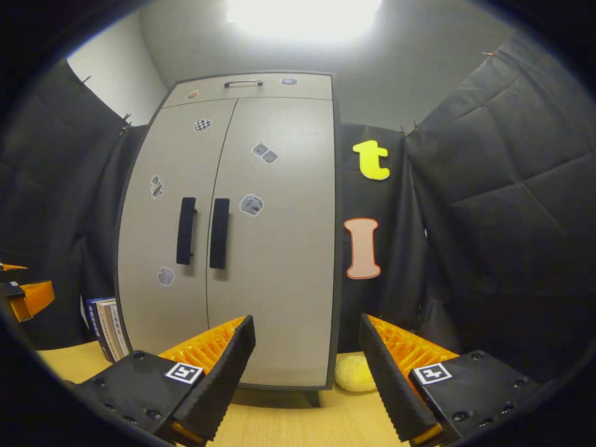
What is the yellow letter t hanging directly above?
An orange letter I shape

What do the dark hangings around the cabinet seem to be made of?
They seem to be made of black fabric.

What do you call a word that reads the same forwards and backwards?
A palindrome

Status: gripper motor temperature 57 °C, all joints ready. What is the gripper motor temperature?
57 °C

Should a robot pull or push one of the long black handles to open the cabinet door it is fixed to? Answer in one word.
Pull

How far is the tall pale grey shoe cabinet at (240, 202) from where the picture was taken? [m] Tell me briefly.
0.430 meters or so.

